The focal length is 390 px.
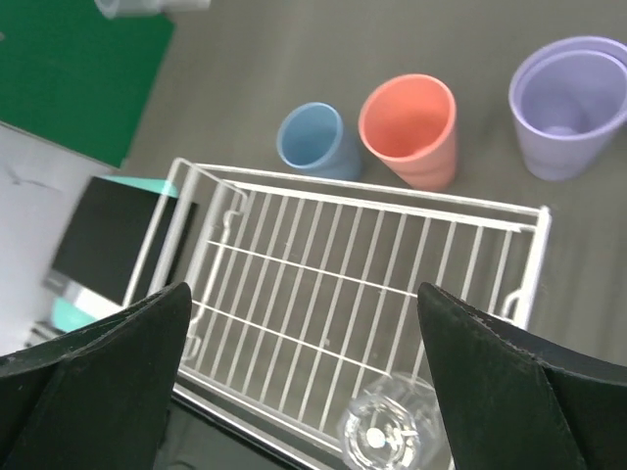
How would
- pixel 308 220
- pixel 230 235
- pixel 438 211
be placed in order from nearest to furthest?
pixel 438 211 < pixel 308 220 < pixel 230 235

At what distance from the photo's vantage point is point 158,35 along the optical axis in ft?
2.453

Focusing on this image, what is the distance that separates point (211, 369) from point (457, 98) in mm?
483

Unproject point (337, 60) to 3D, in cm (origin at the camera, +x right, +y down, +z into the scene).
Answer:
(3.5, -26.2, 56.2)

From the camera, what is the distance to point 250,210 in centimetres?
57.0

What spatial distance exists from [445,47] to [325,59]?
0.572ft

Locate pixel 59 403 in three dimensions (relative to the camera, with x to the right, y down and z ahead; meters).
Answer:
(-0.046, 0.030, 0.069)

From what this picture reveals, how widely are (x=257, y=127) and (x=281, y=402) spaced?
402mm

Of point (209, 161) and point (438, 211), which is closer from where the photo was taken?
point (438, 211)

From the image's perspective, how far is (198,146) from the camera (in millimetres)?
654

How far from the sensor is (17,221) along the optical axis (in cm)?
70.5

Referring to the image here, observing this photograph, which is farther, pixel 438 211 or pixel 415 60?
pixel 415 60

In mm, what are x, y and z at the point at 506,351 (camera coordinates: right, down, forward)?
(42, 25, 83)

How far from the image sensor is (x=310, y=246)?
510 millimetres

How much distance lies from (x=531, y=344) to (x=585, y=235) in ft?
1.186

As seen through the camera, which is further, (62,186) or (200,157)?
(62,186)

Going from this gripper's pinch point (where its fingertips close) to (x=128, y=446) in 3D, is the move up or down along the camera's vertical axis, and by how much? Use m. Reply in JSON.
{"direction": "down", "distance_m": 0.033}

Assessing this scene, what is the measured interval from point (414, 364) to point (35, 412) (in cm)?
40.0

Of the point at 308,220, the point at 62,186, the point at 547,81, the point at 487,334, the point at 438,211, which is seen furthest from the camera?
the point at 62,186

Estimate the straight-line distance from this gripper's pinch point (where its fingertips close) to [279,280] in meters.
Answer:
0.373

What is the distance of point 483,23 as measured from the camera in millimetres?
472

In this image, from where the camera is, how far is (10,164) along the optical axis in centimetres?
67.8

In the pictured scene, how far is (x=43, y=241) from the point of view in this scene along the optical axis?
74.8cm

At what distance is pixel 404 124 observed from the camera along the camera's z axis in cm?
41.8

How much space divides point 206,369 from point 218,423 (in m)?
0.074

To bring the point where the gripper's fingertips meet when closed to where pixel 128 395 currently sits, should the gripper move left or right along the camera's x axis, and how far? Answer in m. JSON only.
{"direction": "left", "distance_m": 0.043}

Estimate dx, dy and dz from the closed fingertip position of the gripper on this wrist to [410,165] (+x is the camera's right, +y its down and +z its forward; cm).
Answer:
(9.6, -8.8, 21.3)
